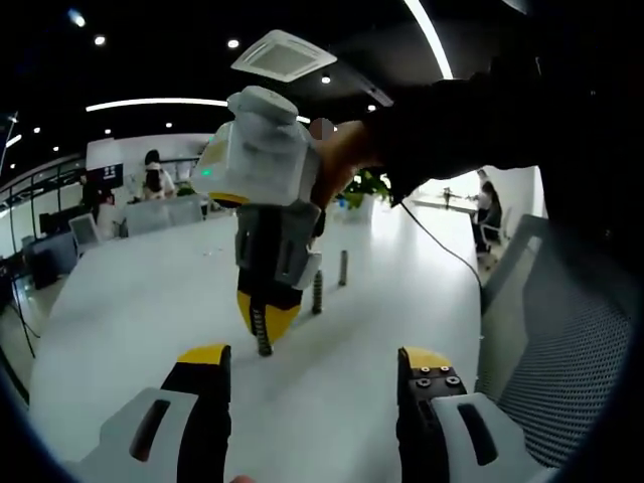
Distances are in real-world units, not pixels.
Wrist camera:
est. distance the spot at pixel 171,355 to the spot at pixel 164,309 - 4.4 in
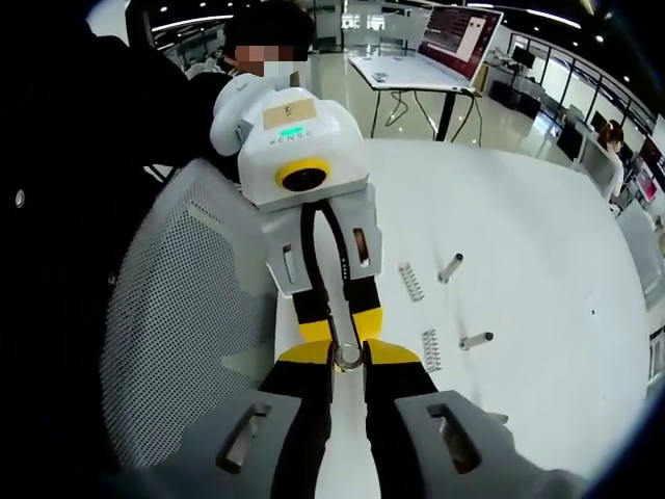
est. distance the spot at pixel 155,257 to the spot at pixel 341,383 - 9.2 in
